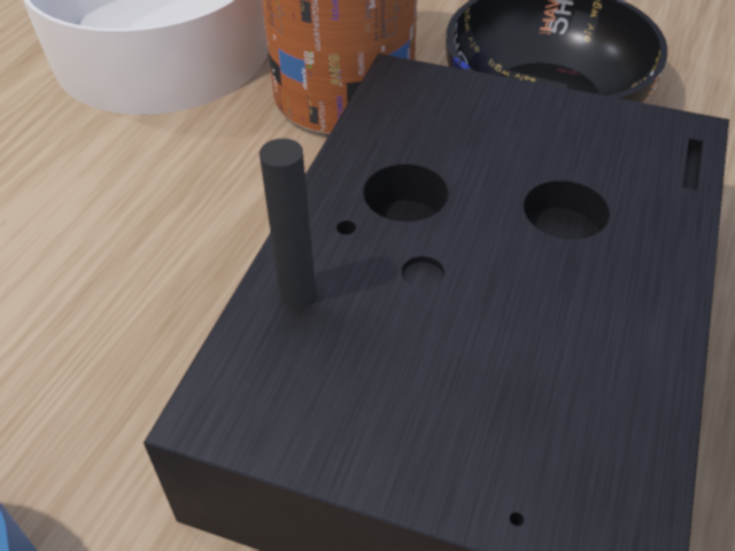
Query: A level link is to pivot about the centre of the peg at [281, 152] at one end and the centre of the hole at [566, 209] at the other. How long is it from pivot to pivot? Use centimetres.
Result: 10.4 cm
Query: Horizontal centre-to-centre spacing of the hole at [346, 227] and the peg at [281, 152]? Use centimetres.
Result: 3.5 cm
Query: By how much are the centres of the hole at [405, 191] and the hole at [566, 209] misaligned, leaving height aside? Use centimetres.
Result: 5.9 cm
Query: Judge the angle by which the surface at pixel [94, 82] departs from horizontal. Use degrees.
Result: 86°
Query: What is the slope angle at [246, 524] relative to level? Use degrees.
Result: 90°
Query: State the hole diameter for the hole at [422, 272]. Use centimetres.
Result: 1.5 cm
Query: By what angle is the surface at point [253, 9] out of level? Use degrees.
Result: 88°
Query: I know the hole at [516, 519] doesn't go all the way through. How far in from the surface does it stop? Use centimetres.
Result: 0.7 cm
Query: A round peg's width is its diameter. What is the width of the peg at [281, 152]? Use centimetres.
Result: 1.2 cm
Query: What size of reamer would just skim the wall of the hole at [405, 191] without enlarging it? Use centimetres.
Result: 3.2 cm
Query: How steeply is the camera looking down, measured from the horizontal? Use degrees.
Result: 48°
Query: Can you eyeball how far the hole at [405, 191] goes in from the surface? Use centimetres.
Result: 1.9 cm
